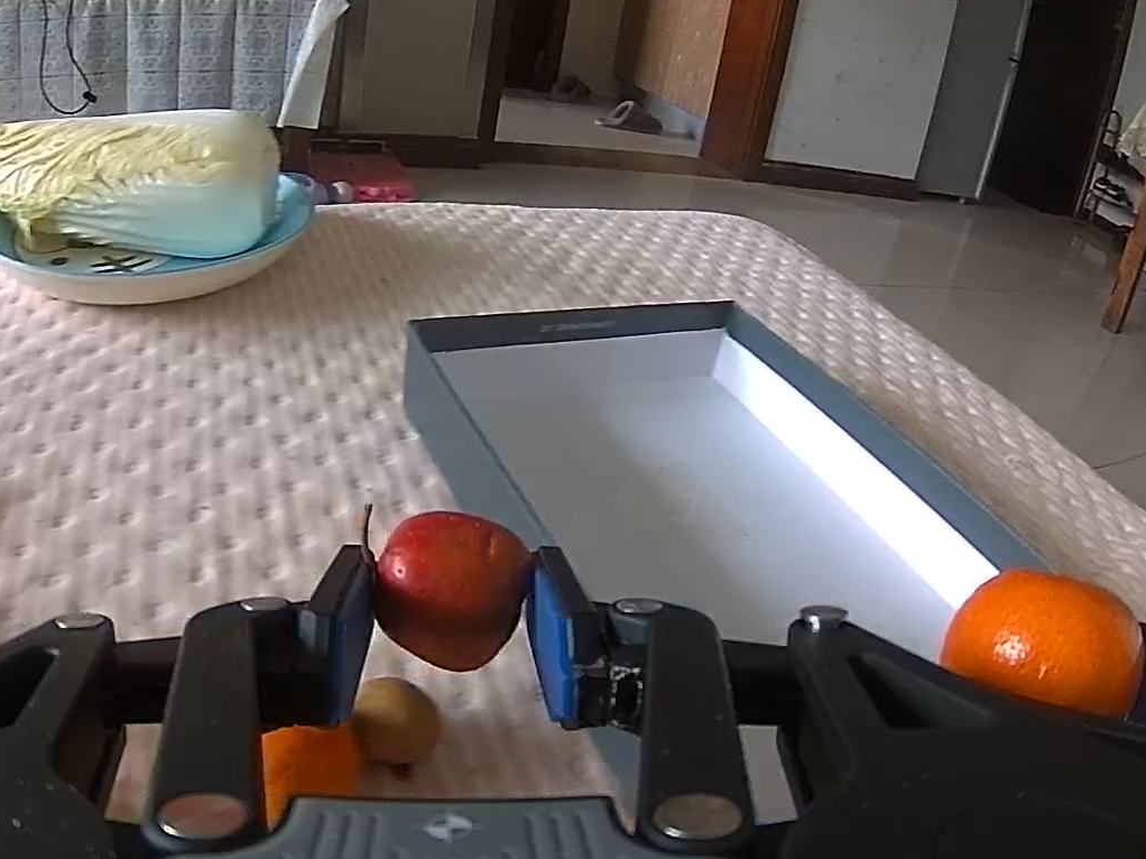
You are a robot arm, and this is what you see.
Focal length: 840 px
Q: How far apart, point to point, are the pink quilted cover located at <151, 464> and the tangerine located at <1036, 637>? Round it.
A: about 0.29 m
Q: The pink quilted cover located at <151, 464> or the tangerine located at <1036, 637>: which one is farther away from the camera?
A: the pink quilted cover
Q: Compute the depth of the red fruit located at <451, 587> in camera coordinates. Round it.
A: about 0.13 m
